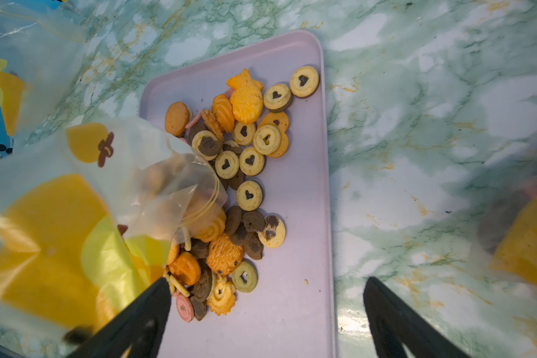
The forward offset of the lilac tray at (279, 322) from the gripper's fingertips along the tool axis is 5.3 cm.
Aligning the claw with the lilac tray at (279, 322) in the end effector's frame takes 1.6 cm right and 12.1 cm down.
